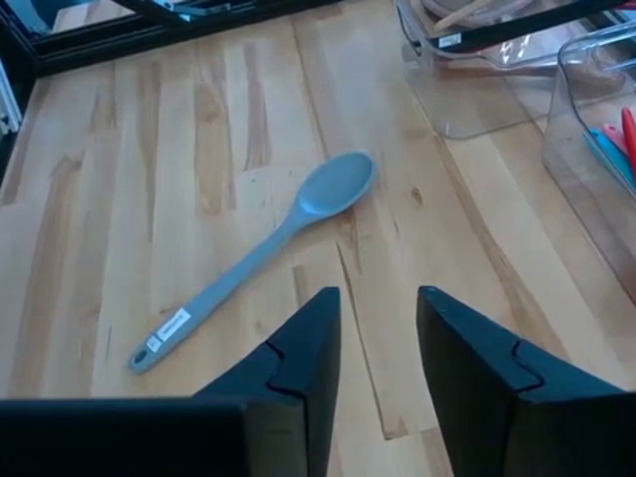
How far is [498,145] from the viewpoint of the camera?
0.416 m

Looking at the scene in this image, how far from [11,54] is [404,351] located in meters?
0.639

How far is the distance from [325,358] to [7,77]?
2.319 ft

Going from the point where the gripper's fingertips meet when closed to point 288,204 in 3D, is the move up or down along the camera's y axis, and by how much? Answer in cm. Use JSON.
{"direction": "up", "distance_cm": 5.1}

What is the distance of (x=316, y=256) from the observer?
387 millimetres

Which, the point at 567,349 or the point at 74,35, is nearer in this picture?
the point at 567,349

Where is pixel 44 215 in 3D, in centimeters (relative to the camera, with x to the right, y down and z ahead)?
(-29.3, -2.5, 47.9)

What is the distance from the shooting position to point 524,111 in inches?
17.06

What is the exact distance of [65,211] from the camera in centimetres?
47.5

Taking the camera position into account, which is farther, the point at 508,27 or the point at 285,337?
the point at 508,27

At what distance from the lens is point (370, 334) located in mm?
338

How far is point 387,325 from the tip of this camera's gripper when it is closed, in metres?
0.240

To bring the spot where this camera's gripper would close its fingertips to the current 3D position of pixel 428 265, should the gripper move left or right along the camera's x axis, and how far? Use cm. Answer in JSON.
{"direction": "right", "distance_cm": 7.7}

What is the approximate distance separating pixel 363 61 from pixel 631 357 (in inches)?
16.44

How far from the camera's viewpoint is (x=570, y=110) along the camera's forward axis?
1.308 feet

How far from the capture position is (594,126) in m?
0.404

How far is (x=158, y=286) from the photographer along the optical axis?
1.314 feet

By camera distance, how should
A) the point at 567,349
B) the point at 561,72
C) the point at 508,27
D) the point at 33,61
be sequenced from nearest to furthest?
the point at 567,349, the point at 561,72, the point at 508,27, the point at 33,61

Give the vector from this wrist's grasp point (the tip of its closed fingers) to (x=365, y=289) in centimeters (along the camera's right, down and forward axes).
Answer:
(2.2, 2.5, 25.2)

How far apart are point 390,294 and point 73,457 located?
1.078 ft

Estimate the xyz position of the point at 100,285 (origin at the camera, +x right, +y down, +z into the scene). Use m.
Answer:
(-0.202, 0.044, 0.413)

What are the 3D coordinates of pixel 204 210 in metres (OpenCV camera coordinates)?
(-0.113, -0.029, 0.440)

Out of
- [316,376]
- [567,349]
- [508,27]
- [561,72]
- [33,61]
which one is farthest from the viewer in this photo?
[33,61]

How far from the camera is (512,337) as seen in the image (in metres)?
0.076

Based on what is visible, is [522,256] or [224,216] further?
[224,216]

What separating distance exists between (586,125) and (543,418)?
447 mm

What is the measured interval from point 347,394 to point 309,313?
25.1 centimetres
